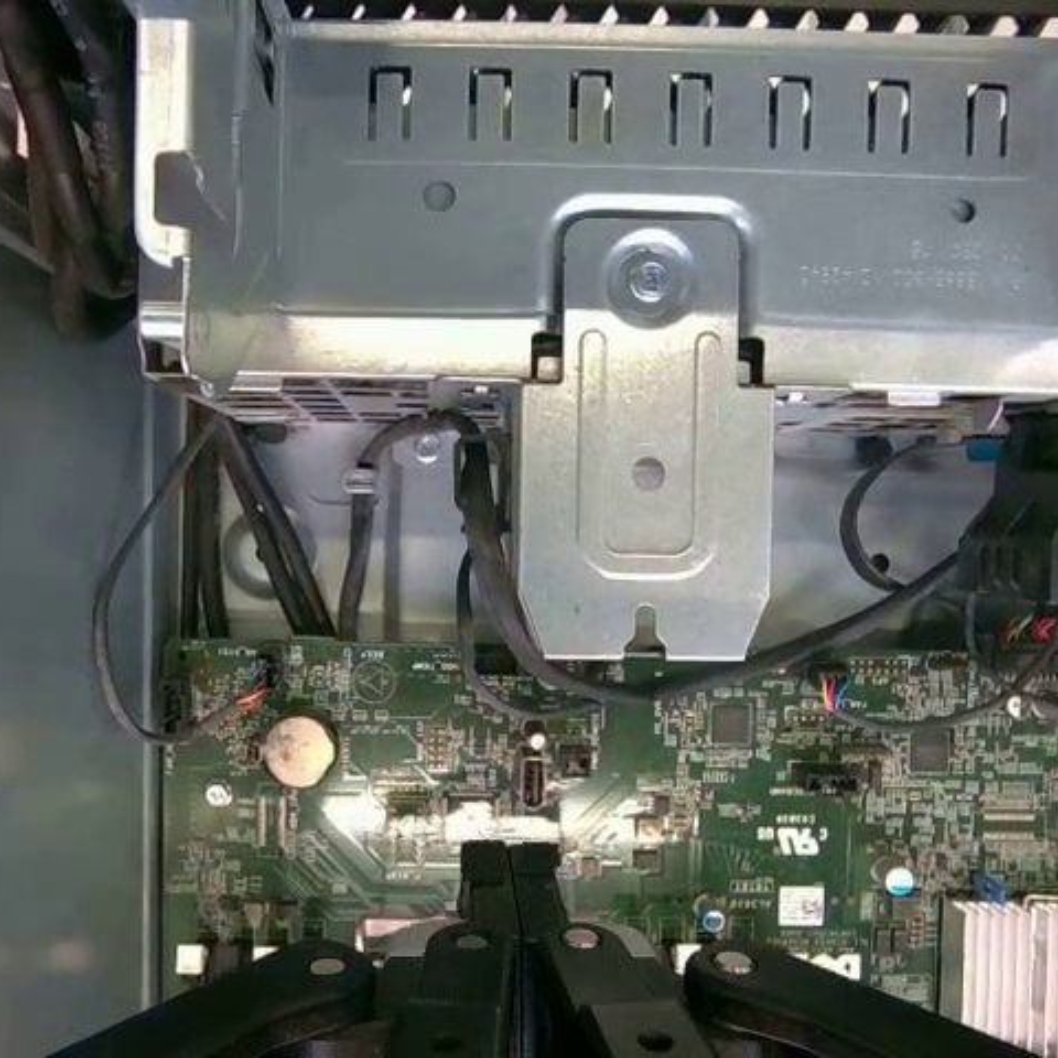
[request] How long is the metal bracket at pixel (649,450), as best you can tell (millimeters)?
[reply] The object referred to as the metal bracket at pixel (649,450) is roughly 78 millimeters long.
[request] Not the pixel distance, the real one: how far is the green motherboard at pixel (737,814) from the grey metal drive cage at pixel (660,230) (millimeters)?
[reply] From the green motherboard at pixel (737,814) to the grey metal drive cage at pixel (660,230) it is 168 millimeters.
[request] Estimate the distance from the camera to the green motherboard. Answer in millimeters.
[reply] From the lens, the green motherboard is about 251 millimeters away.
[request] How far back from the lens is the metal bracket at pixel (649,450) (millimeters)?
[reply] The camera sees the metal bracket at pixel (649,450) at a depth of 166 millimeters.
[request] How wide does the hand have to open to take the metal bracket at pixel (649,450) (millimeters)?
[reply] Edge to edge, the metal bracket at pixel (649,450) spans 48 millimeters.
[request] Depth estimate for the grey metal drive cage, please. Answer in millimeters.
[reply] Seen from the camera, the grey metal drive cage lies at a depth of 165 millimeters.
